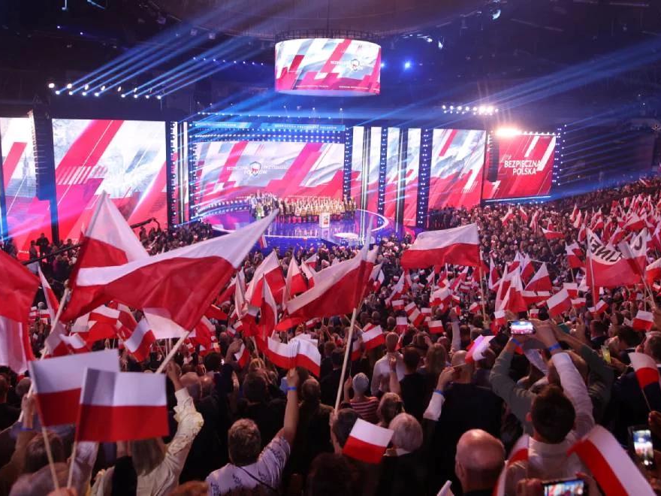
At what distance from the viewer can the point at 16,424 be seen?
4.46 metres

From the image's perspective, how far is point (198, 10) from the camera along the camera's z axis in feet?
88.4

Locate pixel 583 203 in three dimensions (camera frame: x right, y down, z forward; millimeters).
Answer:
(14657, -2592, 38707)

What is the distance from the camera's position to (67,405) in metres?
3.09

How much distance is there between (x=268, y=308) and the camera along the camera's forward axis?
7.24m

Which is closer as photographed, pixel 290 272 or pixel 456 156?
pixel 290 272

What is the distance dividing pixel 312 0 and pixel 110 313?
2617 cm

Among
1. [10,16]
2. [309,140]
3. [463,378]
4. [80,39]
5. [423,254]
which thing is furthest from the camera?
[309,140]

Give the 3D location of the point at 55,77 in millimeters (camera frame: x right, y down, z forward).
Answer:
(-9328, -5806, 22236)

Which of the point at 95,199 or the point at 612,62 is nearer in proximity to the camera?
the point at 95,199

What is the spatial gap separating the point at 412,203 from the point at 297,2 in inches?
484

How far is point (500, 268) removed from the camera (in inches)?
726

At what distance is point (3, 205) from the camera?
21436 millimetres

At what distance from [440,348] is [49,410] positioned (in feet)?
12.0

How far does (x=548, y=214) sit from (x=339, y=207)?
31.9 feet

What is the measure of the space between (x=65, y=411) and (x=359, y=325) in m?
8.42

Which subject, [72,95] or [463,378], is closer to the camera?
[463,378]

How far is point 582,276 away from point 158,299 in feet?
43.8

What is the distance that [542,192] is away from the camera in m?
43.0

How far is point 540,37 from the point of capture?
2972cm

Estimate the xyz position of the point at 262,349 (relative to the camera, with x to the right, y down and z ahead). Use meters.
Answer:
(-0.74, 1.11, 7.17)

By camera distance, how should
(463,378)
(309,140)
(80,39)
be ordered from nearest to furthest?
(463,378) < (80,39) < (309,140)

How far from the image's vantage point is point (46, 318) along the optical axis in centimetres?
1135
